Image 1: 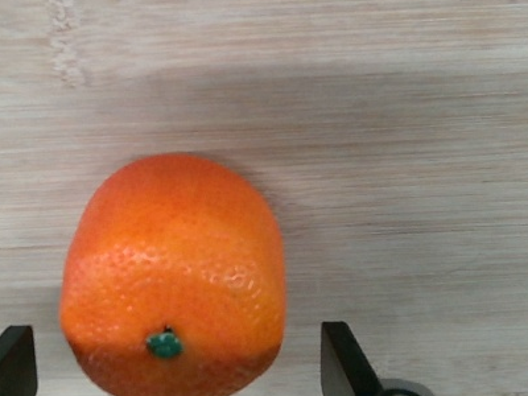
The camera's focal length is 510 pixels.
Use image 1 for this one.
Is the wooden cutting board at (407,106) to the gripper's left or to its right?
right
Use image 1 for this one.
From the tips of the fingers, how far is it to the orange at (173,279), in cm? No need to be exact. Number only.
5
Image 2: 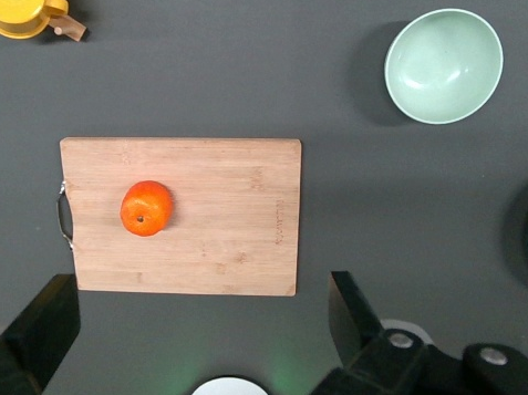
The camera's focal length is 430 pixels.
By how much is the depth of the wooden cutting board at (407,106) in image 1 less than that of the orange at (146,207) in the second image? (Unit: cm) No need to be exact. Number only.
39
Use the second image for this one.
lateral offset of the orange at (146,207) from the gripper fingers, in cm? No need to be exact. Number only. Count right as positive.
-10
